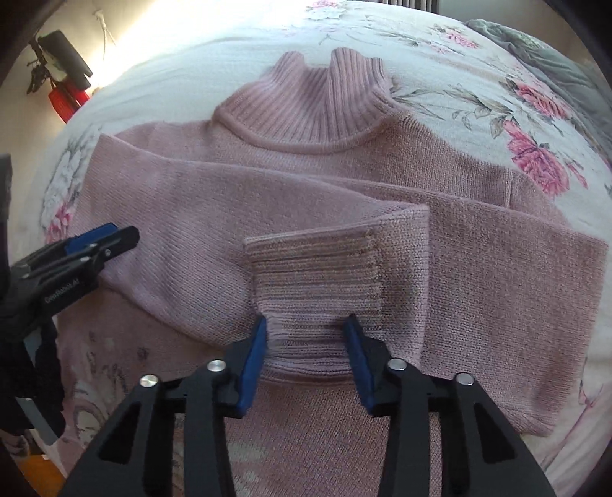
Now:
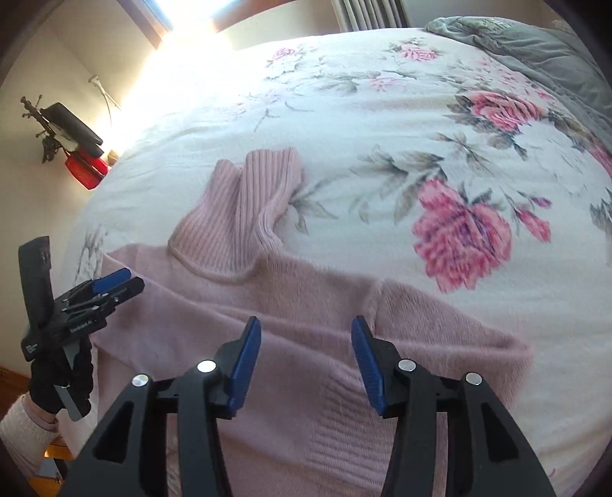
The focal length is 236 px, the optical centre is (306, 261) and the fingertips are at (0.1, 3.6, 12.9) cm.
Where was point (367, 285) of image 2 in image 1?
[497, 171]
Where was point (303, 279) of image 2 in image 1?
[436, 152]
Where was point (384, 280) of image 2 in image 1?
[511, 169]
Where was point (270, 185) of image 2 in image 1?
[364, 78]
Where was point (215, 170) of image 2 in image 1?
[283, 59]
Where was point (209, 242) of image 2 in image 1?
[278, 115]
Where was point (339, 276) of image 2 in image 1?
[468, 158]
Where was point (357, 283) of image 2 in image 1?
[486, 168]
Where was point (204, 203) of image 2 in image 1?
[269, 80]
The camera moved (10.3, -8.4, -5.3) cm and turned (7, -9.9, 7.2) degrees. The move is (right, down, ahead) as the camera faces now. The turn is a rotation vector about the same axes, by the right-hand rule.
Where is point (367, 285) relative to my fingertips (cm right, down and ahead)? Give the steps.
In image 1: (497, 171)
Lens distortion: too large to triangulate
Depth by eye ≈ 15.3 cm
Right of the camera = (x - centre x) * depth / focal length = (367 - 306) * 15.3 / 236 = 4.0 cm
Down from the camera = (y - centre y) * depth / focal length = (285 - 261) * 15.3 / 236 = 1.6 cm
From the fingertips = (right, down, depth) - fingertips = (4.0, 1.6, 15.3) - (0.1, 3.6, 12.9) = (3.9, -2.0, 2.4) cm
Between the fingers? no
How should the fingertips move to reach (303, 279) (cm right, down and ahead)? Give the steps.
In image 1: (436, 152)
Lens distortion: too large to triangulate
Depth by eye ≈ 17.5 cm
Right of the camera = (x - centre x) * depth / focal length = (303 - 306) * 17.5 / 236 = -0.2 cm
Down from the camera = (y - centre y) * depth / focal length = (279 - 261) * 17.5 / 236 = 1.3 cm
From the fingertips = (right, down, depth) - fingertips = (-0.2, 1.3, 17.5) - (0.1, 3.6, 12.9) = (-0.3, -2.3, 4.6) cm
Between the fingers? no
